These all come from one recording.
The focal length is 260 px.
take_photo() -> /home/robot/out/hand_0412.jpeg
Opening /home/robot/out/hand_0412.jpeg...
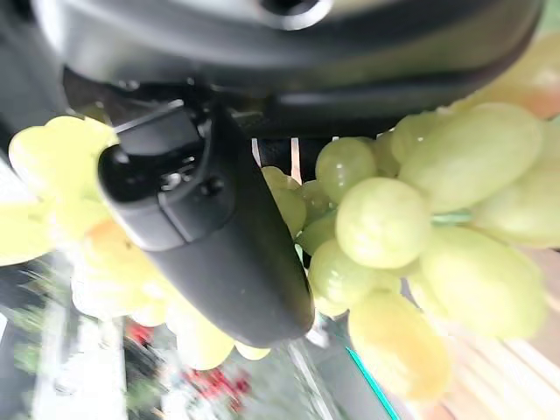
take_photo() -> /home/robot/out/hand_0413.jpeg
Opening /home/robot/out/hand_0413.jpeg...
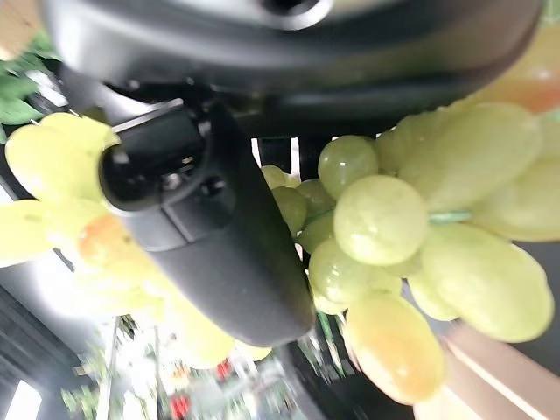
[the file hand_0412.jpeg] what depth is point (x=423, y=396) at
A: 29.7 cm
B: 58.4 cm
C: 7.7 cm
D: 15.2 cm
C: 7.7 cm
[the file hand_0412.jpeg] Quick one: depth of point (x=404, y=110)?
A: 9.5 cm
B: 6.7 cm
B: 6.7 cm
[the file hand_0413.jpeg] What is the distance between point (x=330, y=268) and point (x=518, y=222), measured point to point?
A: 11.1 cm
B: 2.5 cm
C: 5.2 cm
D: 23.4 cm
C: 5.2 cm
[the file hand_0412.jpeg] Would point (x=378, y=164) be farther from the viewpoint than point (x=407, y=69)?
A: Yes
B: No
A: Yes
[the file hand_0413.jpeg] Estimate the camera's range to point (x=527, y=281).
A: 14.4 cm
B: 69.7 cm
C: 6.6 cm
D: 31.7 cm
C: 6.6 cm
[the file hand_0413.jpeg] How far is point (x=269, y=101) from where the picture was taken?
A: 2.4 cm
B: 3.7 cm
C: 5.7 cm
C: 5.7 cm
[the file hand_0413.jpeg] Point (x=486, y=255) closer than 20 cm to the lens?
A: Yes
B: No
A: Yes
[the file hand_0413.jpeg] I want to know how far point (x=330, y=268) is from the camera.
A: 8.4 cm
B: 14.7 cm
A: 8.4 cm
